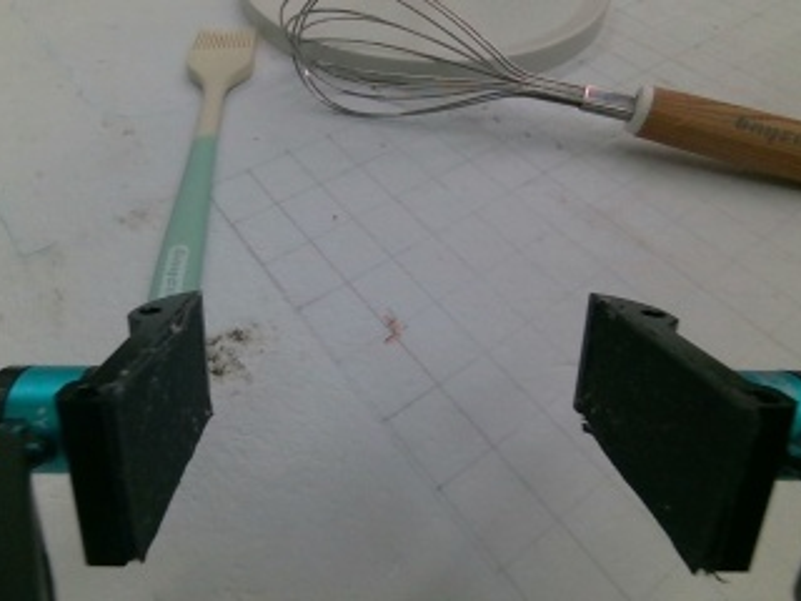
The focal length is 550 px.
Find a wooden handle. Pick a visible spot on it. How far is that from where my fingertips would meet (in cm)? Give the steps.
Where the fingertips would meet: at (387, 335), depth ≈ 11.4 cm
Wooden handle: at (772, 143), depth ≈ 20.4 cm
Ahead = object depth − fingertip depth = 20.4 − 11.4 = 9.0 cm
Right of the fingertips ≈ 15.4 cm
Down from the fingertips ≈ -6.7 cm
Total distance = √(ahead² + right² + down²) = √(9.0² + 15.4² + (-6.7)²) = 19.1 cm
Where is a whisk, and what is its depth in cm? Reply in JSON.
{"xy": [396, 61], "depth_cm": 25.0}
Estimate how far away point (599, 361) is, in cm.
9.7
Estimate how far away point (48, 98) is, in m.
0.25
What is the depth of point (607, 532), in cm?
13.8
